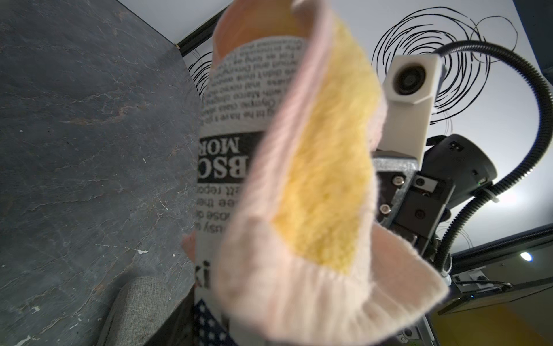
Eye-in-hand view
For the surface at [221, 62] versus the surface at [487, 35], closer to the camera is the surface at [221, 62].
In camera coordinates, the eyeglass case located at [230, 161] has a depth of 6.0 cm.
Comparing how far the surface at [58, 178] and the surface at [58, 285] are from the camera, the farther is the surface at [58, 178].
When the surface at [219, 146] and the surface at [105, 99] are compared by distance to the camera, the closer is the surface at [219, 146].
